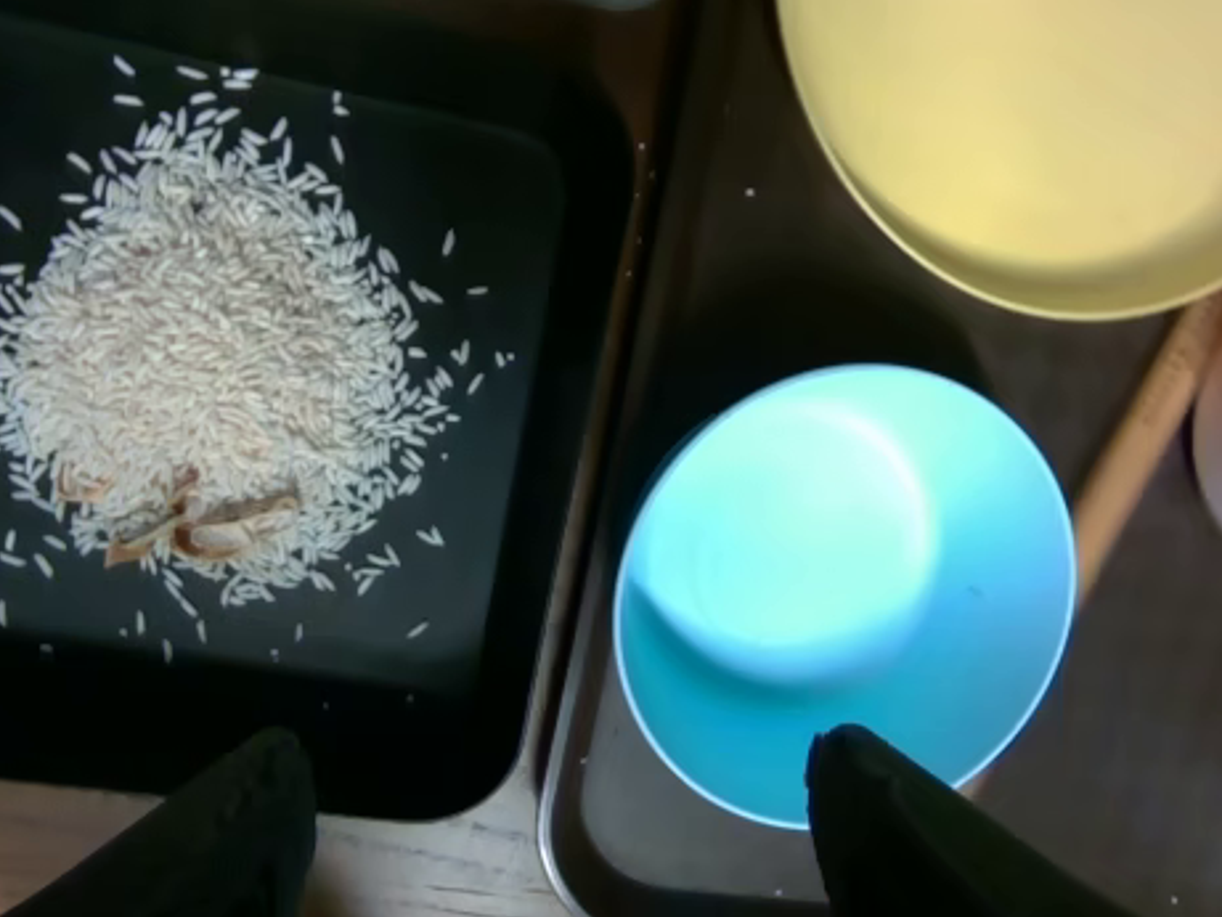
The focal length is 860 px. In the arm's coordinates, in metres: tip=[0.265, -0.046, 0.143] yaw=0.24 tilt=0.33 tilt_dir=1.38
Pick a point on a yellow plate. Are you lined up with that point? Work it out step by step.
Yellow plate: pixel (1093, 139)
Where the gripper would land: (474, 506)
Gap right in the image ≈ 0.178 m
Gap up in the image ≈ 0.106 m
Image right, in the arm's axes = (cos(yaw), sin(yaw)) = (cos(0.24), sin(0.24)) = (0.971, 0.238)
Image up, in the arm's axes = (-sin(yaw), cos(yaw)) = (-0.238, 0.971)
Move = gap right × image right + gap up × image up = 0.178 × (0.971, 0.238) + 0.106 × (-0.238, 0.971) = (0.148, 0.145) m
Target = tip + move = (0.265, -0.046) + (0.148, 0.145) = (0.413, 0.099) m
Length of the move = √(0.148² + 0.145²) = 0.207 m
Lined up (within 0.02 m)? 0.207 ≥ 0.02, so no
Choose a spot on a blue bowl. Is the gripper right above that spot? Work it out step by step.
Blue bowl: pixel (846, 587)
Where the gripper would land: (474, 506)
Gap right in the image ≈ 0.112 m
Gap up in the image ≈ -0.026 m
Image right, in the arm's axes = (cos(yaw), sin(yaw)) = (cos(0.24), sin(0.24)) = (0.971, 0.238)
Image up, in the arm's axes = (-sin(yaw), cos(yaw)) = (-0.238, 0.971)
Move = gap right × image right + gap up × image up = 0.112 × (0.971, 0.238) + (-0.026) × (-0.238, 0.971) = (0.115, 0.001) m
Target = tip + move = (0.265, -0.046) + (0.115, 0.001) = (0.380, -0.045) m
Length of the move = √(0.115² + 0.001²) = 0.115 m
Lined up (within 0.02 m)? 0.115 ≥ 0.02, so no
